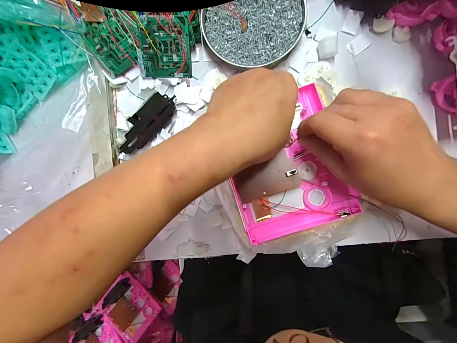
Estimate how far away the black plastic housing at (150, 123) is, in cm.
27.9
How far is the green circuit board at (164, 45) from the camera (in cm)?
28.0
